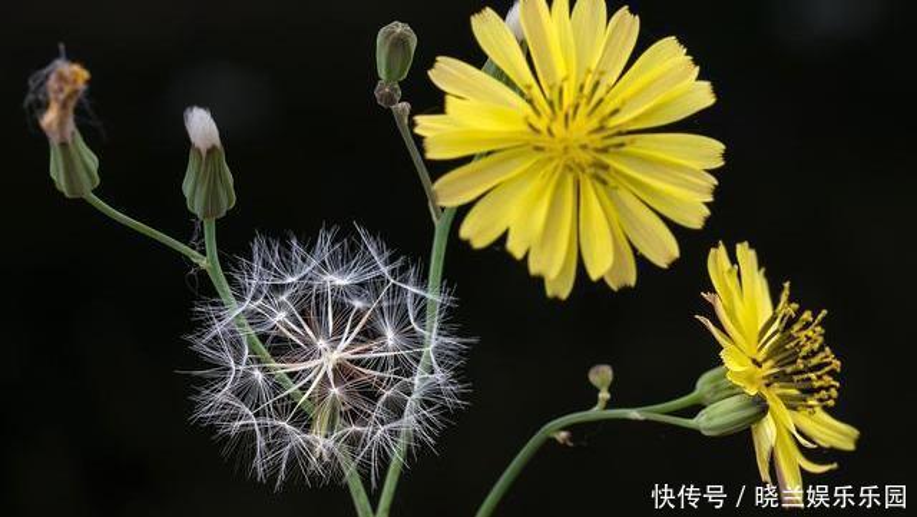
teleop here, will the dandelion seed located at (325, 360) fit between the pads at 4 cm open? yep
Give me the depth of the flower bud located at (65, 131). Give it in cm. 15.1
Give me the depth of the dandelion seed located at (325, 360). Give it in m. 0.161
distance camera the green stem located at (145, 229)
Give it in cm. 15.1
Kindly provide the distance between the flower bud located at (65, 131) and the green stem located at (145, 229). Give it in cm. 1.0
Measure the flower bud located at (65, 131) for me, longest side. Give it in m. 0.011
